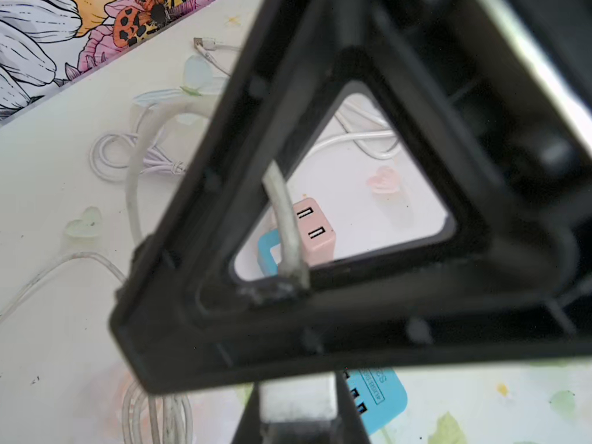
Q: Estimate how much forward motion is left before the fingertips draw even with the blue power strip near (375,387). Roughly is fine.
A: ~123 mm
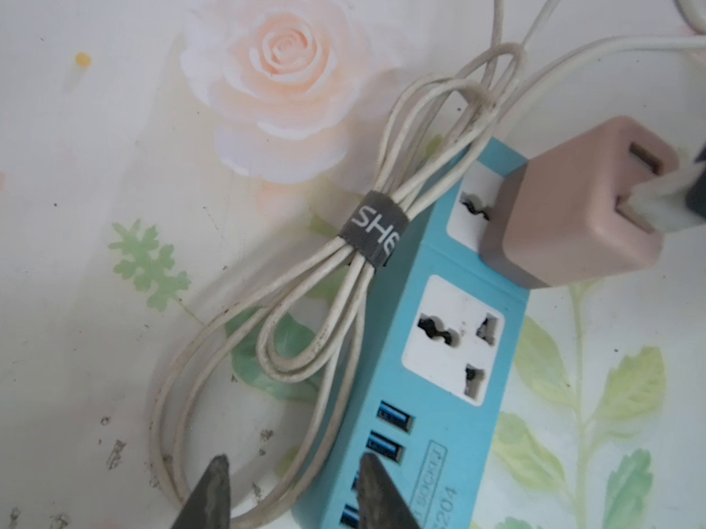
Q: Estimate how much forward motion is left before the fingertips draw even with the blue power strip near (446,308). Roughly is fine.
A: ~55 mm
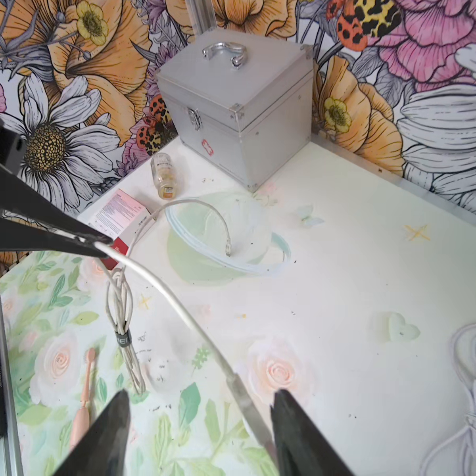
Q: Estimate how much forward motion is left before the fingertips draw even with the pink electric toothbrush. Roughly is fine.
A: ~172 mm
